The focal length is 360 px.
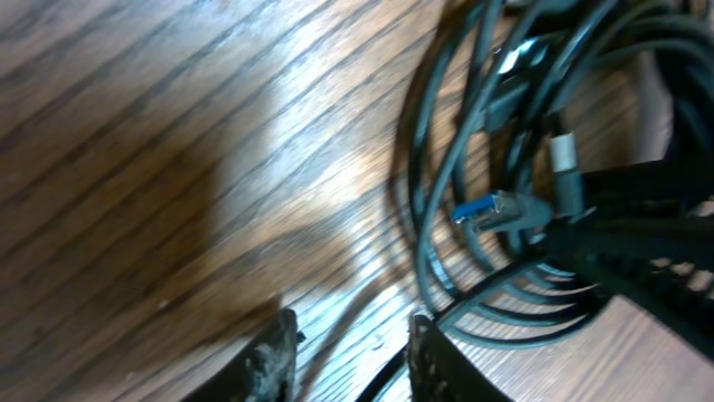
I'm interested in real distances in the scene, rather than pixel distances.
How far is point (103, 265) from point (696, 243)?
14.1 cm

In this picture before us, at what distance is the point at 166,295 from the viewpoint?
0.283 feet

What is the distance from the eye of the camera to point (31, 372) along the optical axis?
78mm

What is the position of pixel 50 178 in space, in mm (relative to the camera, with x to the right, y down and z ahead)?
(-61, -5, 71)

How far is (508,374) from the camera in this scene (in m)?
0.156

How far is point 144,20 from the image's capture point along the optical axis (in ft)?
0.232

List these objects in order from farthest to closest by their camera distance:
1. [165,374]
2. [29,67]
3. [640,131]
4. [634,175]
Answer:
[640,131], [634,175], [165,374], [29,67]

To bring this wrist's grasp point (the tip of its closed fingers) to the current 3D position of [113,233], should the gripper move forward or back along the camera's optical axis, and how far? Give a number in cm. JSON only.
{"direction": "back", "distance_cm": 1.7}

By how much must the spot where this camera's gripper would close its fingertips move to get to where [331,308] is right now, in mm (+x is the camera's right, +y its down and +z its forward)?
(-7, -2, 12)

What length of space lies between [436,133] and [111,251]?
0.290 ft

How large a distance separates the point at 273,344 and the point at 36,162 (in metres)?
0.058

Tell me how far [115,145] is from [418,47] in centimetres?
7.7

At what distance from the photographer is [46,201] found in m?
0.072

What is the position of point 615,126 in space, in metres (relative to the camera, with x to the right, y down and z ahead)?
(0.103, -0.030, 0.144)

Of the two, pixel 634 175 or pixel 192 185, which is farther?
pixel 634 175

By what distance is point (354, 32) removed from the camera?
0.293 feet

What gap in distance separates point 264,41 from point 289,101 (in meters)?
0.014

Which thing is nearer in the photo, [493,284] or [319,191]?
[319,191]

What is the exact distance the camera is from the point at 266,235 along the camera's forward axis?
93 mm

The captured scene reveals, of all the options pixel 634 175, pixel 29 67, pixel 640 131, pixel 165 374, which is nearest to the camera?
pixel 29 67

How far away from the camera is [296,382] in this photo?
109 millimetres

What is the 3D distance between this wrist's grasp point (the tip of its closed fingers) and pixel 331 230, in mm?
27

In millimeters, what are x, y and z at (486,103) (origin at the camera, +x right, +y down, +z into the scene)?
(38, -29, 107)

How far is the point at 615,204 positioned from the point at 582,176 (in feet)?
0.048

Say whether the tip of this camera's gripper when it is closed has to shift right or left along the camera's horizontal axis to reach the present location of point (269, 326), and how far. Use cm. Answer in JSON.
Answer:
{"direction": "left", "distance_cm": 1.9}

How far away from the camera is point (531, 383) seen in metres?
0.167

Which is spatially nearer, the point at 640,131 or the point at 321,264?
the point at 321,264
